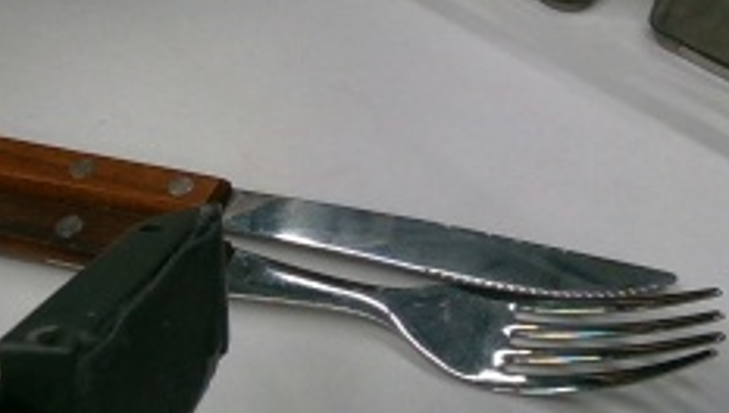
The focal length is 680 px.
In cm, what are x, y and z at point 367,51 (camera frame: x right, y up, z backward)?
(0.1, 4.9, -21.4)

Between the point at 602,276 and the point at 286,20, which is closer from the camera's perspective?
the point at 602,276

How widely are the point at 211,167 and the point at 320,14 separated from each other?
0.075 metres

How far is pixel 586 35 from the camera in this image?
0.213 metres

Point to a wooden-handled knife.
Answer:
(233, 204)

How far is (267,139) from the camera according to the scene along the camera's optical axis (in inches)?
7.46

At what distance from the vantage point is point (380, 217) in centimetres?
16.2

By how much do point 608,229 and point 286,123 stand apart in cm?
9.2

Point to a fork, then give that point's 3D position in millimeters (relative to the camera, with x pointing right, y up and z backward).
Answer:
(480, 326), at (25, -25, -142)

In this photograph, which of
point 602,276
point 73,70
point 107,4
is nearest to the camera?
point 602,276

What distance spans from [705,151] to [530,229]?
5.7cm

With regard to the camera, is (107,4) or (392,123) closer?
(392,123)

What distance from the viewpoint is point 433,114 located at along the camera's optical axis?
0.631ft

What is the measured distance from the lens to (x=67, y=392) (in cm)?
6.4

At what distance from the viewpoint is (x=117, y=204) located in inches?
6.52

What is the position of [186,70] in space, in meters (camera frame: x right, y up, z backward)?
(-0.054, 0.042, -0.213)

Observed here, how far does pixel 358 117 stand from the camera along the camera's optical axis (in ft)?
0.633

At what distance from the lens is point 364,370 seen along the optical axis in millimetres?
141
